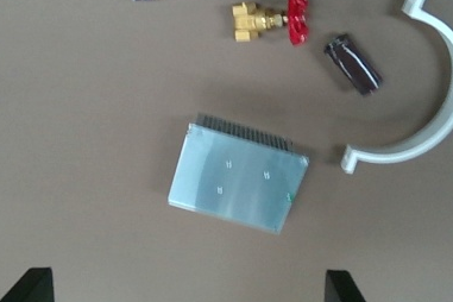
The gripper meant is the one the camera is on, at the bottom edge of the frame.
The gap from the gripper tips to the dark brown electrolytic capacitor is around 342 mm.
